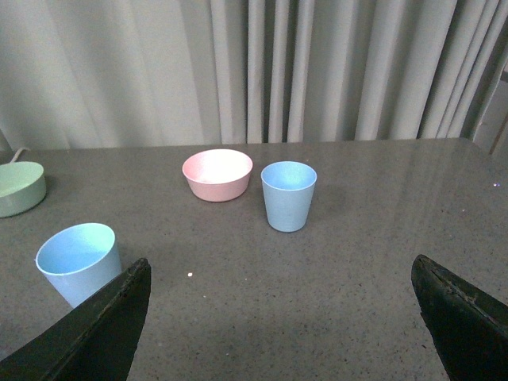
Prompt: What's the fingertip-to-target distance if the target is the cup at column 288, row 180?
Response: 374 mm

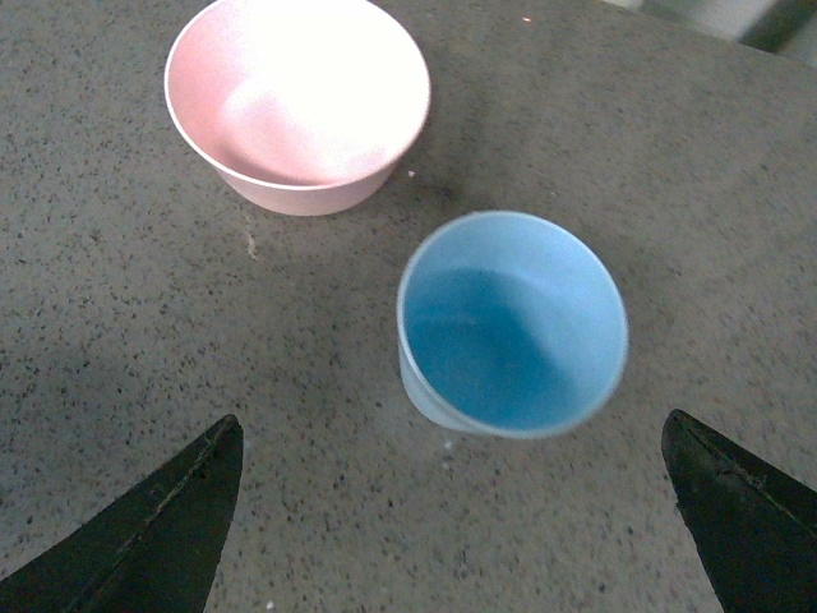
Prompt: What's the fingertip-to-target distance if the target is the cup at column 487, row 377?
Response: 133 mm

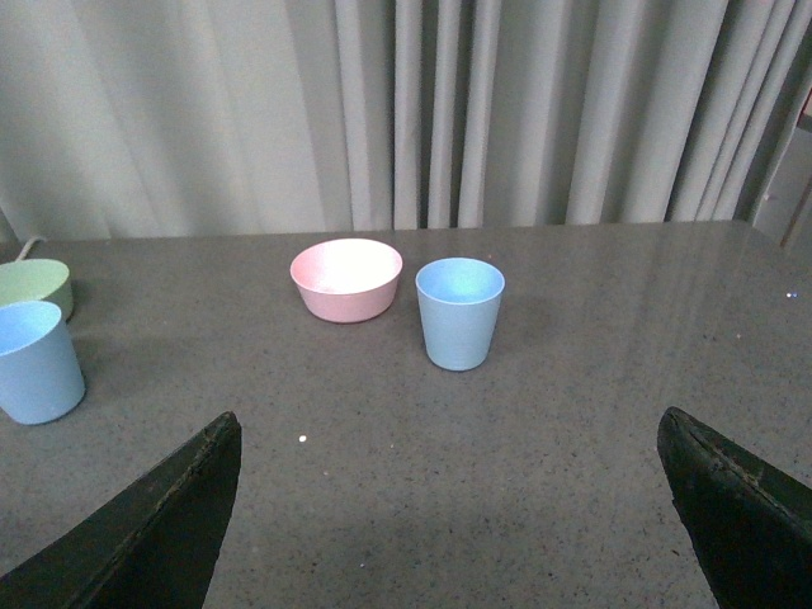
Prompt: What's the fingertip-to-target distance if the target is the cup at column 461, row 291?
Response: 375 mm

